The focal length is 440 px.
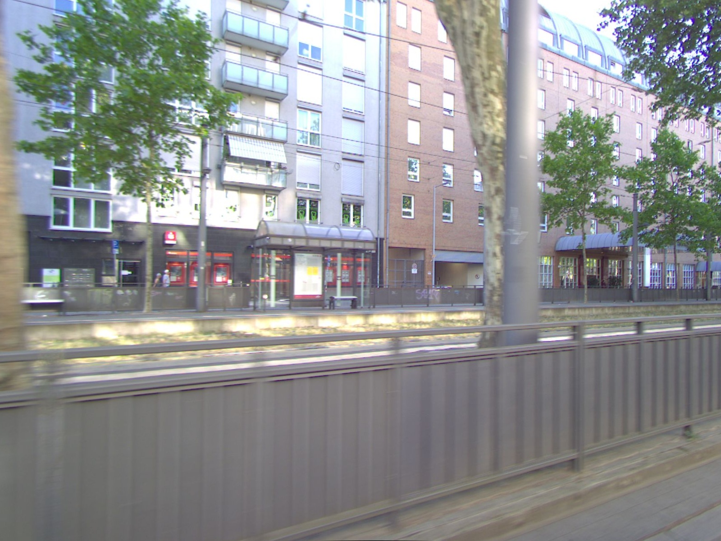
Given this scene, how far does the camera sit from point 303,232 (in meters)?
15.9

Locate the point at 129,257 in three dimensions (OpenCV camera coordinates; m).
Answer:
(-12.56, -0.68, 24.71)

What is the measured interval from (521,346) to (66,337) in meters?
11.6

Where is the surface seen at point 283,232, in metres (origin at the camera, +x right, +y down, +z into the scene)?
(-2.67, -1.26, 15.54)

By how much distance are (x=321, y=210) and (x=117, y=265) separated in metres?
12.4

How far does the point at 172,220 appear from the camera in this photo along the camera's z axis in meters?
25.7

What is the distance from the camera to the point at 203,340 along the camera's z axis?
428 inches

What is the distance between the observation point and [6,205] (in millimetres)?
3579

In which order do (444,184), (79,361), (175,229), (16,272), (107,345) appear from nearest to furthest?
1. (16,272)
2. (79,361)
3. (107,345)
4. (175,229)
5. (444,184)

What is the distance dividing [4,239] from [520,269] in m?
3.91

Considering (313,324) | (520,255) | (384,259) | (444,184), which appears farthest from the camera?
(444,184)

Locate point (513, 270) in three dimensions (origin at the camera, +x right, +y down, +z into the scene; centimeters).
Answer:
(105, 0, 298)

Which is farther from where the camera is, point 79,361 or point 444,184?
point 444,184

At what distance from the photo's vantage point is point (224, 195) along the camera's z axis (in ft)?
97.0

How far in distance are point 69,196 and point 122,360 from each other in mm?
19232

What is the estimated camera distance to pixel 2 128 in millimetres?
3520

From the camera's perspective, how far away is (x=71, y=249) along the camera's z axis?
23456mm

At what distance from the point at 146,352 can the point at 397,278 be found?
25066 mm

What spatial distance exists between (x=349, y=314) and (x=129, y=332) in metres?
6.33

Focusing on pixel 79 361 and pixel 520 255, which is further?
pixel 79 361

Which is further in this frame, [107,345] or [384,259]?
[384,259]

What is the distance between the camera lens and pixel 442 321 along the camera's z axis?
15.7 meters

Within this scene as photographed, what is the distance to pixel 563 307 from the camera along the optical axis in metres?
19.9
